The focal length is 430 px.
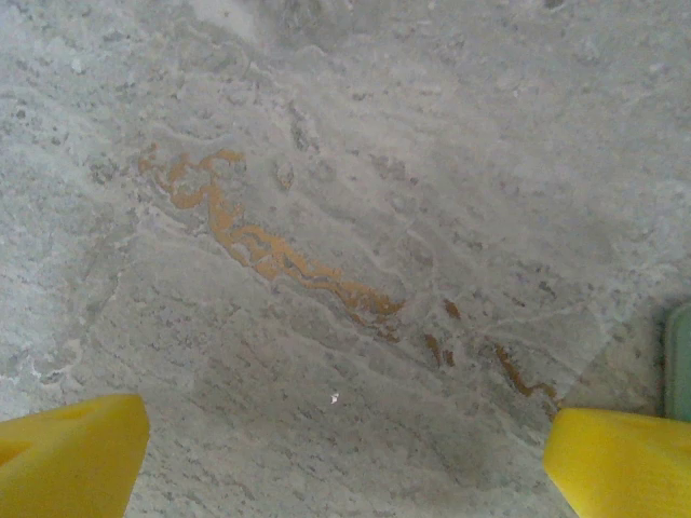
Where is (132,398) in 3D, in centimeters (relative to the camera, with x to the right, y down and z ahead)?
(-4.6, 2.9, 8.8)

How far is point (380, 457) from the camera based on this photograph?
0.323 ft

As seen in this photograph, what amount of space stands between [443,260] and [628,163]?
0.04m

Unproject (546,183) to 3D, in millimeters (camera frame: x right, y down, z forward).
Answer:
(39, -15, 84)

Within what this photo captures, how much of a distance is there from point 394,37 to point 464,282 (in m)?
0.05

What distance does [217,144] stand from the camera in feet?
0.32

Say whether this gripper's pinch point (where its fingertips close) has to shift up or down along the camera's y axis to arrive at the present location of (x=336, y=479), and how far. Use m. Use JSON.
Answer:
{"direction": "down", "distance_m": 0.018}

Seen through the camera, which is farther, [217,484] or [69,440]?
[217,484]

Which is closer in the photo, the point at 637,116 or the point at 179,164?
the point at 637,116

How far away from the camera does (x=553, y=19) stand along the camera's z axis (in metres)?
0.08

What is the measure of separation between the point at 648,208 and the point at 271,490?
0.347 ft

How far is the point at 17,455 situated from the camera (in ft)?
0.21

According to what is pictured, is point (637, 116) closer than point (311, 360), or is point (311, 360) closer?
point (637, 116)

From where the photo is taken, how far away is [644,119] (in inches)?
3.10

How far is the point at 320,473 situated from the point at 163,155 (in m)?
0.09

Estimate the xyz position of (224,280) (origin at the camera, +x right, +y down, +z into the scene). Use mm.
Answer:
(-30, 5, 101)

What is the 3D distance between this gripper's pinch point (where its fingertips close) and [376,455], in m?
0.01

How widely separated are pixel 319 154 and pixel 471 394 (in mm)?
62

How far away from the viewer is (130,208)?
105 millimetres

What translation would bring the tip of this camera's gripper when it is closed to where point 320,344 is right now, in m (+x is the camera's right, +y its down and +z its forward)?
(-0.008, -0.015, 0.005)

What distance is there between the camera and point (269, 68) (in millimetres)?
93

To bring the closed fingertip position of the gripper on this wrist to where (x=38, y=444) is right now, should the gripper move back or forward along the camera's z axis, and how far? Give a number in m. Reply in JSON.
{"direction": "back", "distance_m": 0.025}

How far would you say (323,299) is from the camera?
0.317 feet

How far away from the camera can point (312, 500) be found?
0.10 metres
